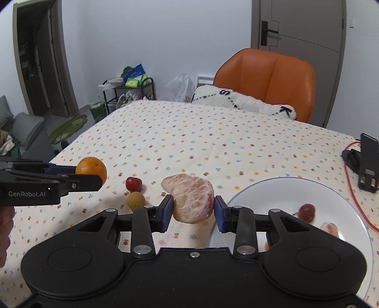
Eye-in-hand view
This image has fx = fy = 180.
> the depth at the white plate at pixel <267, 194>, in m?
0.203 m
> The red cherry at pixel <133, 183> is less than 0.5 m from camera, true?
yes
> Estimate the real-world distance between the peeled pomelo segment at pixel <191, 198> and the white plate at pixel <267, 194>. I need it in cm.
11.8 cm
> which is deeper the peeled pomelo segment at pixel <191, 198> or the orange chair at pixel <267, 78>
the orange chair
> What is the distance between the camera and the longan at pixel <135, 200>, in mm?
213 mm
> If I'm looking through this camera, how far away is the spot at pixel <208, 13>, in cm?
121.3 cm
